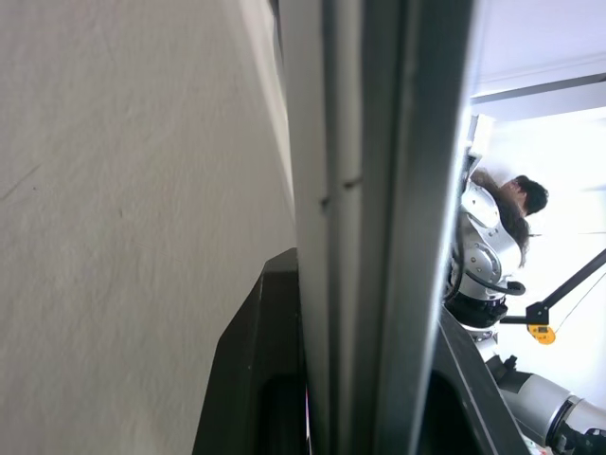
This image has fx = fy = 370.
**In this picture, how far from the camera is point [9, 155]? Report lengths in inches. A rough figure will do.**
Approx. 4 in.

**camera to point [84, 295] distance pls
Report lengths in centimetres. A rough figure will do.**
Approx. 11 cm.

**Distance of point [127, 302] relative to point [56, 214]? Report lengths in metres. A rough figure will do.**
Approx. 0.04 m.

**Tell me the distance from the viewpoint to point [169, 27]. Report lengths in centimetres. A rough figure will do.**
Approx. 15 cm.

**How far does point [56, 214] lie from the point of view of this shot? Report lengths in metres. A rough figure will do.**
Approx. 0.10 m.

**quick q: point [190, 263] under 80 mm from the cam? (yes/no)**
No.

